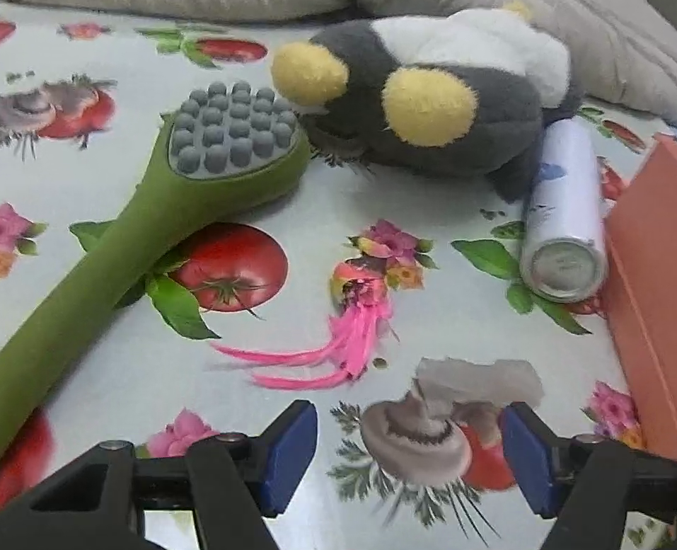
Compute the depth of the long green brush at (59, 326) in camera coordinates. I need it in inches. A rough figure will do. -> Approximately 9 inches
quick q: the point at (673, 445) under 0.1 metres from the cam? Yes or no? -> No
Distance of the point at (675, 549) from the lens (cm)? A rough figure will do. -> Approximately 5 centimetres
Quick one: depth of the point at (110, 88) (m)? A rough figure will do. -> Approximately 0.38 metres
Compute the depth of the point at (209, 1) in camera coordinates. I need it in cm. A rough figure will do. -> Approximately 48 centimetres
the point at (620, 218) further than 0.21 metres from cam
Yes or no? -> Yes
